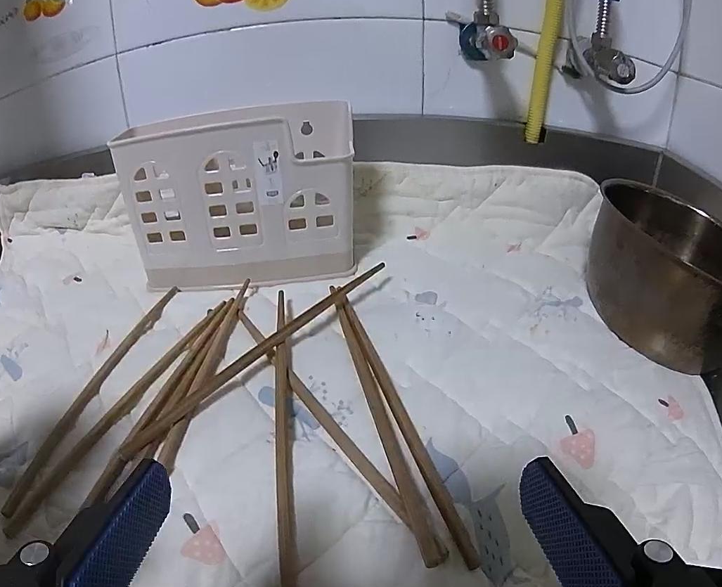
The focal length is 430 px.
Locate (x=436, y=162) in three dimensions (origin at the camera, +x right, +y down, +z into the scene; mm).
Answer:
(81, -139, 440)

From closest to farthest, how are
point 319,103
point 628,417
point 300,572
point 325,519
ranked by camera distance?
point 300,572 → point 325,519 → point 628,417 → point 319,103

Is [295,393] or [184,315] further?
[184,315]

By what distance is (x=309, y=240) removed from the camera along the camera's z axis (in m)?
0.35

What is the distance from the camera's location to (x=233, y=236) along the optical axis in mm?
338

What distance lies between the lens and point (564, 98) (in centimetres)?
41.8

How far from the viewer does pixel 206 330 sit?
1.001ft

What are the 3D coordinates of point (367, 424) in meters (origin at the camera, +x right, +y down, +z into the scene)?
(0.004, 0.075, 0.241)

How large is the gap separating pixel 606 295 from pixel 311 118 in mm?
283

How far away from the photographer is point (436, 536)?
0.18 metres

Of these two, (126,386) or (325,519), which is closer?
(325,519)

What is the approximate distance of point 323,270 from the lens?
369mm

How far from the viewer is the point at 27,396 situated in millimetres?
251

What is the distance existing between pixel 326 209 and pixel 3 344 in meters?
0.32

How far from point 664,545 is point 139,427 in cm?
26.3

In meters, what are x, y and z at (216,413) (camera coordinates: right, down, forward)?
(-0.089, 0.072, 0.248)

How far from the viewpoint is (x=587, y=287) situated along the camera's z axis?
14.00 inches

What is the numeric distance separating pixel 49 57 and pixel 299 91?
31.4 cm

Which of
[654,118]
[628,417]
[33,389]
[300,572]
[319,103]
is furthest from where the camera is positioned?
[654,118]

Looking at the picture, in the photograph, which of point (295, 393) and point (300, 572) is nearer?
point (300, 572)

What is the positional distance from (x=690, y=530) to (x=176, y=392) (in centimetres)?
32.9

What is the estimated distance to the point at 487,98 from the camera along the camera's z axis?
1.395 ft

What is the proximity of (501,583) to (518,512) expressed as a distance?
0.04 meters
